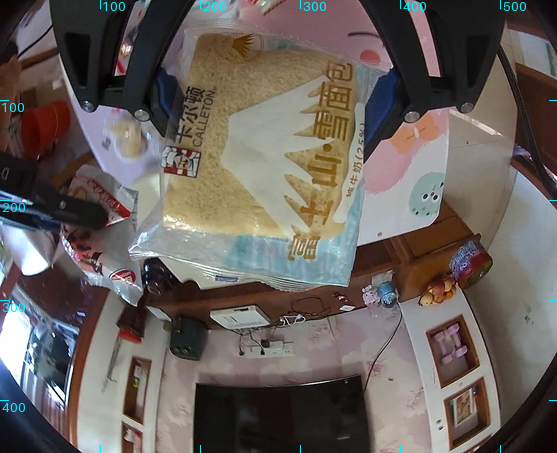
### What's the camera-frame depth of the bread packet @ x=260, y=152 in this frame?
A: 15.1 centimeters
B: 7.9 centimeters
B: 7.9 centimeters

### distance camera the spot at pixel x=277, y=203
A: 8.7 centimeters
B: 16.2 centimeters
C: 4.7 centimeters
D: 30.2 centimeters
A: 8.7 centimeters

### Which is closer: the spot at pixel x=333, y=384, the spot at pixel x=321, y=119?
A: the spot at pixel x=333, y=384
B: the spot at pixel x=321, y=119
B: the spot at pixel x=321, y=119

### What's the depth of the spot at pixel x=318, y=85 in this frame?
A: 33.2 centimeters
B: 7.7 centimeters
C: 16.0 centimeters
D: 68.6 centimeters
B: 7.7 centimeters

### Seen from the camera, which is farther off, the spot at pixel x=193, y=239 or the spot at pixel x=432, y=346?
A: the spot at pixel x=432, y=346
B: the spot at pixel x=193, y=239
A: the spot at pixel x=432, y=346

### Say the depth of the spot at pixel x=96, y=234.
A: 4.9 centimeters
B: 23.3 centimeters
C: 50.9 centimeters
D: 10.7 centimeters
D: 10.7 centimeters

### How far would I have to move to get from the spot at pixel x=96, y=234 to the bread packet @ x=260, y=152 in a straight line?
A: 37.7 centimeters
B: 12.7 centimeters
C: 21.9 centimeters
B: 12.7 centimeters

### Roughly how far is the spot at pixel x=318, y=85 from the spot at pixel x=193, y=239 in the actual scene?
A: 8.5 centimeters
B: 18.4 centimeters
A: 8.5 centimeters

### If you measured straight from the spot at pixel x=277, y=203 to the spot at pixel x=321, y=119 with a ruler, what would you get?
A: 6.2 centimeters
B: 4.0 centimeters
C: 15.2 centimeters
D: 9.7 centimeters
B: 4.0 centimeters

